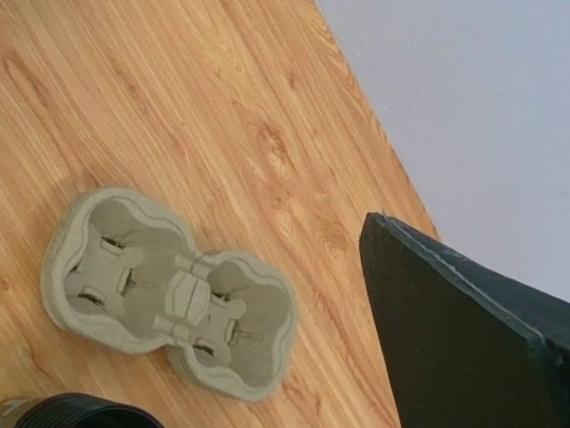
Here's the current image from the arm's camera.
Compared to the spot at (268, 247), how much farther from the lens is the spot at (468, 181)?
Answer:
11.4 centimeters
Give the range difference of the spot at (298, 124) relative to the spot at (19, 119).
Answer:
20.3 centimeters
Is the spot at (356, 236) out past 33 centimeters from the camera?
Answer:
yes
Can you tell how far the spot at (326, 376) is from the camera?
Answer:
67.7 centimeters
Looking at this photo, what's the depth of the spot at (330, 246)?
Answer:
70.0 centimeters
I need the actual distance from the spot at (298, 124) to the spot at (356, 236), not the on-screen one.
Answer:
13.2 centimeters
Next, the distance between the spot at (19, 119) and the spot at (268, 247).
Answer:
26.1 centimeters
